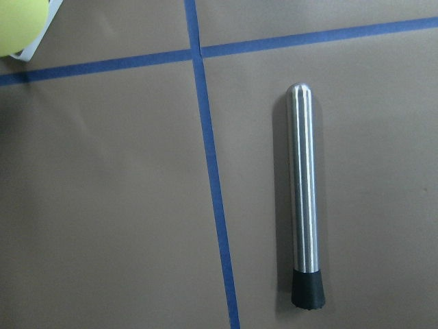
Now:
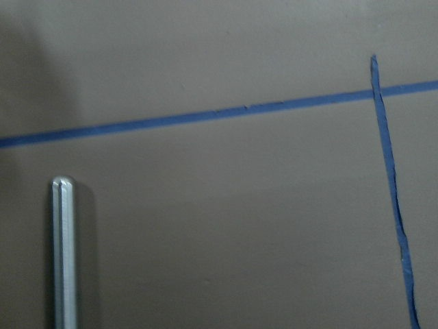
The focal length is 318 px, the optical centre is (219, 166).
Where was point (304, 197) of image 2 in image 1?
out of view
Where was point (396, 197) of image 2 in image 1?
out of view
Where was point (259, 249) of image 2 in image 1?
out of view
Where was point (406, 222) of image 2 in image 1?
out of view
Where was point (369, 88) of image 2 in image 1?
out of view
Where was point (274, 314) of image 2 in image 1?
out of view
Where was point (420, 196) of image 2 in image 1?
out of view
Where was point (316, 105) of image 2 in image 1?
out of view
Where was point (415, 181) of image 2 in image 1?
out of view
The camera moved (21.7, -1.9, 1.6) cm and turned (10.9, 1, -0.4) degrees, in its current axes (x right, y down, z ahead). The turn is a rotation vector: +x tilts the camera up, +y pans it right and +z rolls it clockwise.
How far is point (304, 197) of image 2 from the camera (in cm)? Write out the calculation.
In image 1: out of view, so can't triangulate
Depth by eye ≈ 30.5 cm
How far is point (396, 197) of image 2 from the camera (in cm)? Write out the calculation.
In image 1: out of view, so can't triangulate
Depth by eye ≈ 31.2 cm
